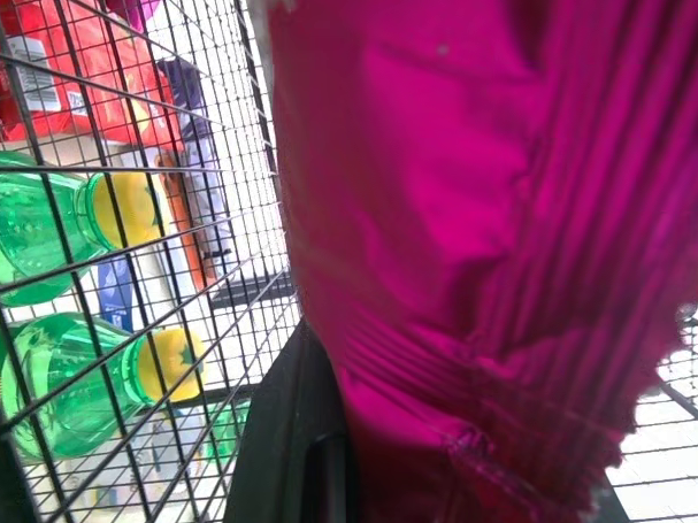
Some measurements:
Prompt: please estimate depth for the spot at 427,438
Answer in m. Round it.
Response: Its depth is about 0.06 m.

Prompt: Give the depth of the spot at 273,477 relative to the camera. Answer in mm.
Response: 61 mm, roughly.

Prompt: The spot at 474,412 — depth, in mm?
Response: Approximately 63 mm.

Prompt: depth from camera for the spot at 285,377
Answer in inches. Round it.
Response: The depth is 3 in.

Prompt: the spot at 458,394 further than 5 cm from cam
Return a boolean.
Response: True

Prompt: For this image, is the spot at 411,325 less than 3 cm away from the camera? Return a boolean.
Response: False

